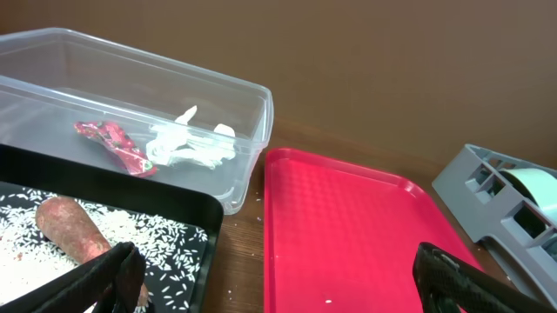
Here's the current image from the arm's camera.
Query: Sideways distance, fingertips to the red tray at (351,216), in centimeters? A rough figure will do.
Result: right: 10cm
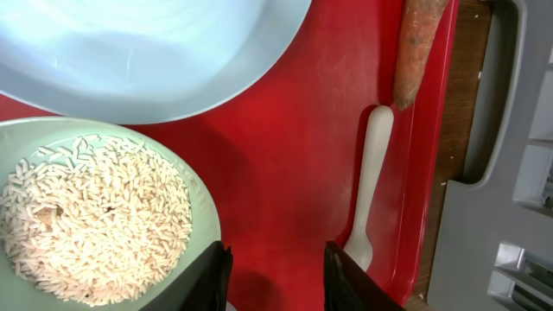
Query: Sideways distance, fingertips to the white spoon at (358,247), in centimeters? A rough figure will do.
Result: right: 7cm
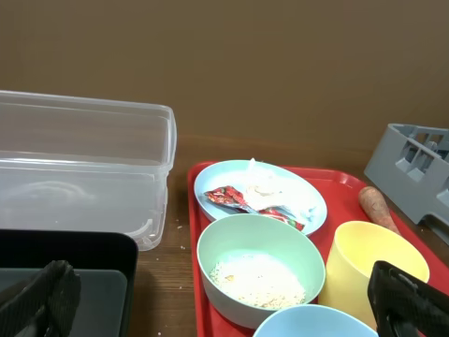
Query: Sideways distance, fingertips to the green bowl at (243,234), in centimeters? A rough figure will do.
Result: right: 2cm
